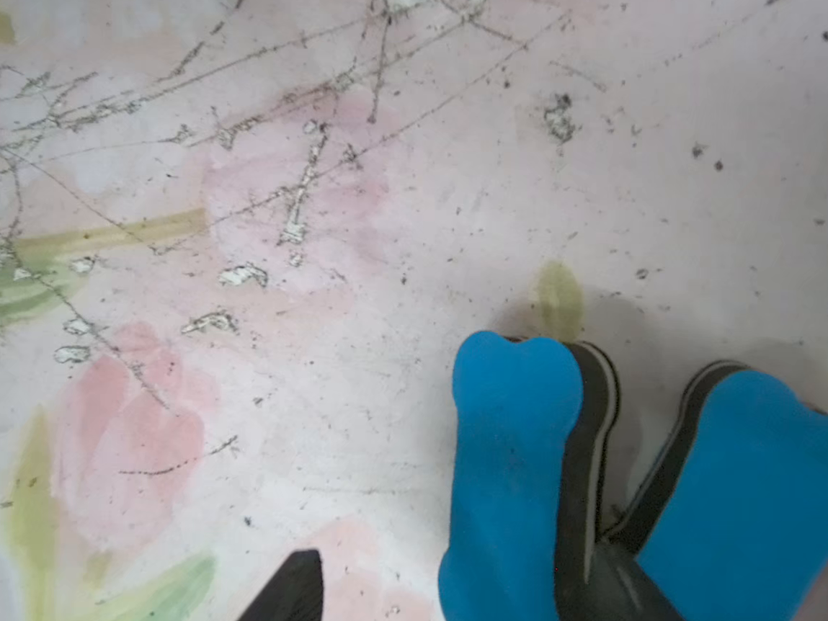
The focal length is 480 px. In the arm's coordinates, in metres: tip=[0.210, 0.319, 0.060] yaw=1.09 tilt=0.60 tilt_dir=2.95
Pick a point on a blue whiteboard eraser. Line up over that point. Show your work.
Blue whiteboard eraser: at (506, 513)
Where the gripper would land: (471, 533)
Offset right in the image: about 0.009 m
Offset up in the image: about 0.006 m
Image right, in the arm's axes = (cos(yaw), sin(yaw)) = (cos(1.09), sin(1.09)) = (0.462, 0.887)
Image up, in the arm's axes = (-sin(yaw), cos(yaw)) = (-0.887, 0.462)
Move = offset right * image right + offset up * image up = 0.009 * (0.462, 0.887) + 0.006 * (-0.887, 0.462) = (-0.001, 0.011) m
New position = tip + move = (0.210, 0.319) + (-0.001, 0.011) = (0.209, 0.330) m
Distance to move = sqrt((-0.001)^2 + 0.011^2) = 0.011 m
Lined up before moving (within 0.02 m)? 0.011 < 0.02, so yes
